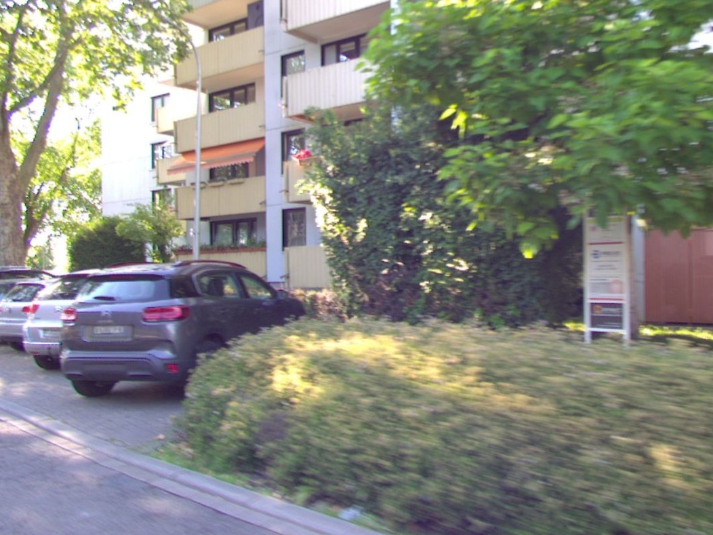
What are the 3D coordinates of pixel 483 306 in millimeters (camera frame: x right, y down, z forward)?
(2182, 659, 11457)

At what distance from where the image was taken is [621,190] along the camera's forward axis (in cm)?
727

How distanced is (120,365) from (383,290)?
6.23 meters

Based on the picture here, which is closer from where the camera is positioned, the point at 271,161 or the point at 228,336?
the point at 228,336

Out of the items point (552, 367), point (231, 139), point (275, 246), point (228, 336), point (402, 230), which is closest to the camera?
point (552, 367)

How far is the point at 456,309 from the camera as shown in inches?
468

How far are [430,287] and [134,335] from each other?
5.82 meters

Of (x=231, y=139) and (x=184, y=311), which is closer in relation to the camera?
(x=184, y=311)

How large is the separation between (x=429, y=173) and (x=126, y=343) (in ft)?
20.7

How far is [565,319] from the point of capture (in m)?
11.6

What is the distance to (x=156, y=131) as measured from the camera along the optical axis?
38541mm

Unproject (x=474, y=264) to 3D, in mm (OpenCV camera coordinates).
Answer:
(2035, -52, 11465)

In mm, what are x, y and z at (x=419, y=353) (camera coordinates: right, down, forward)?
(534, 698, 5635)

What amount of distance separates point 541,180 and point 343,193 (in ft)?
21.6

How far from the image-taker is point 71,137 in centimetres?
5780

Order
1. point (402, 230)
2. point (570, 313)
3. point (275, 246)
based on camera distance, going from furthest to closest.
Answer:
point (275, 246) > point (402, 230) > point (570, 313)

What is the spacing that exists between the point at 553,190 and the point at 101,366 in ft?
18.8

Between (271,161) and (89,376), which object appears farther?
(271,161)

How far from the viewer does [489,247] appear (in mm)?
11202

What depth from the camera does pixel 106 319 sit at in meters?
8.08

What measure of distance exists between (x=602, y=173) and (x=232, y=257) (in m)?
21.0

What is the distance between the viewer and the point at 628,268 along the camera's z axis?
9.75 m

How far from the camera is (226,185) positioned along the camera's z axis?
26.7 metres
